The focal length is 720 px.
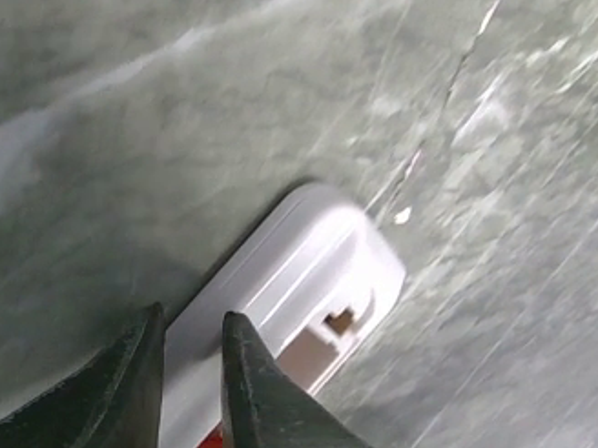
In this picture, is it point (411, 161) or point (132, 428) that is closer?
point (132, 428)

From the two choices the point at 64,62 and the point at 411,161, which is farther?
the point at 411,161

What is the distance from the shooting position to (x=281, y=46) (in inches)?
5.40

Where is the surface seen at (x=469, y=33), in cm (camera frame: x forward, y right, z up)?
(17.7, 4.0, 4.6)

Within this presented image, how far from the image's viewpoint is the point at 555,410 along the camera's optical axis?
0.469 meters

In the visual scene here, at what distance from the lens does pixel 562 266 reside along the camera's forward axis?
32.0cm

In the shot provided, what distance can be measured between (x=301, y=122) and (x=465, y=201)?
0.088m

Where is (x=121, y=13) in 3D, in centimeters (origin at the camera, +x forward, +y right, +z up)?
(11.0, -2.8, 3.3)

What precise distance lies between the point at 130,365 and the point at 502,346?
0.250 m

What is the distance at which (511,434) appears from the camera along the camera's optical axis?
42.7 centimetres

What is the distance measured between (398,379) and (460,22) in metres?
0.141

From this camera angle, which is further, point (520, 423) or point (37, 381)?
point (520, 423)

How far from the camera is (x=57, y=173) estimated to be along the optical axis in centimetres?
11.7

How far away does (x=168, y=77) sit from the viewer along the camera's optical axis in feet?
0.402

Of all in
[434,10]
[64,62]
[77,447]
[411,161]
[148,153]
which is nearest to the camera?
[77,447]

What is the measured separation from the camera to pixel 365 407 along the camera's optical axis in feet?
0.854

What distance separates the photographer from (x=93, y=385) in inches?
3.80

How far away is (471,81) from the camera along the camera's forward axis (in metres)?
0.189

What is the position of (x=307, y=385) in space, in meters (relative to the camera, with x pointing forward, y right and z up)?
(0.174, 0.002, -0.039)

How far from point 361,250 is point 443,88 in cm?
5.1

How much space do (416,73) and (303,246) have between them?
0.051m

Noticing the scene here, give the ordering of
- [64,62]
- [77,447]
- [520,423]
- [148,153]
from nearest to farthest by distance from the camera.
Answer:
[77,447] < [64,62] < [148,153] < [520,423]

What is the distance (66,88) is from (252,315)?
6.5 centimetres
